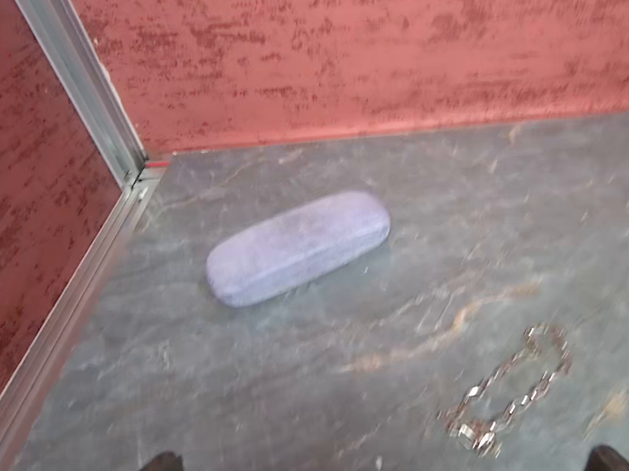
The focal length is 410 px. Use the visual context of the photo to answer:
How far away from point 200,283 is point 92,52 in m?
0.302

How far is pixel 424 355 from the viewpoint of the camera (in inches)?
11.24

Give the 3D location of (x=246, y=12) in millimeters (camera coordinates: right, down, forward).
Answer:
(-69, -227, 466)

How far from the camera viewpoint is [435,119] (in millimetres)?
524

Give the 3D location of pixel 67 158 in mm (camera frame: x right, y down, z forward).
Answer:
(-265, -79, 506)

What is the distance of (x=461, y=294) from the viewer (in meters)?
0.316

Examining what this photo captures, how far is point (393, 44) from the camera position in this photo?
1.544ft

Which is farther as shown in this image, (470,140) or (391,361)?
(470,140)

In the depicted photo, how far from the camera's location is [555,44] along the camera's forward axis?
0.450 metres

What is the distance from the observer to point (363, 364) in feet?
0.954

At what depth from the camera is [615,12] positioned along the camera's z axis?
1.374 ft

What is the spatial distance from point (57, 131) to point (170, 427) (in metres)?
0.350

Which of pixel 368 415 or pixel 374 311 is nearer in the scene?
pixel 368 415

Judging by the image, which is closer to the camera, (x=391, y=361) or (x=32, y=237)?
(x=391, y=361)

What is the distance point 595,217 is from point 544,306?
0.400 ft

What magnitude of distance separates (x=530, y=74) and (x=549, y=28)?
5.3 centimetres

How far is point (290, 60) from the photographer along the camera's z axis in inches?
19.48

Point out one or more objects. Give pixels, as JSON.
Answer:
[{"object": "thin silvery chain necklace", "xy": [519, 407]}]
